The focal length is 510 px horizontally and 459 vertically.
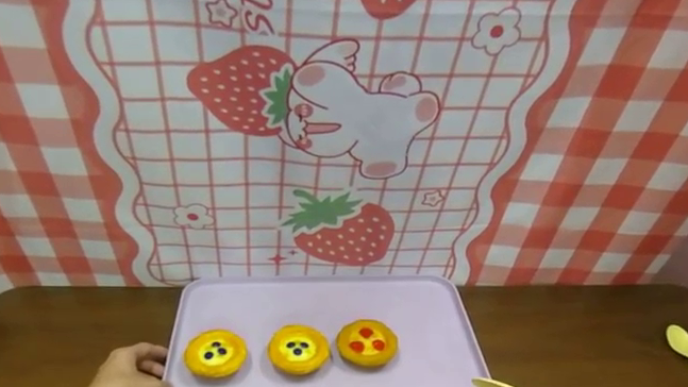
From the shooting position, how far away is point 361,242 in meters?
0.672

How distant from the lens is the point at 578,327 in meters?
0.681

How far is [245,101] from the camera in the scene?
0.519 meters

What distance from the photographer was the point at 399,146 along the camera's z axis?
0.569 meters

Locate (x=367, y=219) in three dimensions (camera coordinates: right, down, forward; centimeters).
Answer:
(2.9, 3.7, 64.5)

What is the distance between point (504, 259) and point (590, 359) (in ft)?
0.570

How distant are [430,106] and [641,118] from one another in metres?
0.244

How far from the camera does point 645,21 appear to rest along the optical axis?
53.5cm

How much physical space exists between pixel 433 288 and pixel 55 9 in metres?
0.553

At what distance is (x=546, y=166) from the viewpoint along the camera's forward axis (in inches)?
24.82

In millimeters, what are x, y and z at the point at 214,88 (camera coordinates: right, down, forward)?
(-127, -112, 509)

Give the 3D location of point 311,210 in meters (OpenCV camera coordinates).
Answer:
(-0.040, 0.024, 0.626)

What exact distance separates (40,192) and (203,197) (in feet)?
0.606

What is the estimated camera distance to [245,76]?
19.63 inches

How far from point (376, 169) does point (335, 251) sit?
157mm

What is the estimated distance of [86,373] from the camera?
57.0 cm

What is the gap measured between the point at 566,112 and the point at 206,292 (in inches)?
19.69

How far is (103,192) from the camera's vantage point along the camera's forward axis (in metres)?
0.572
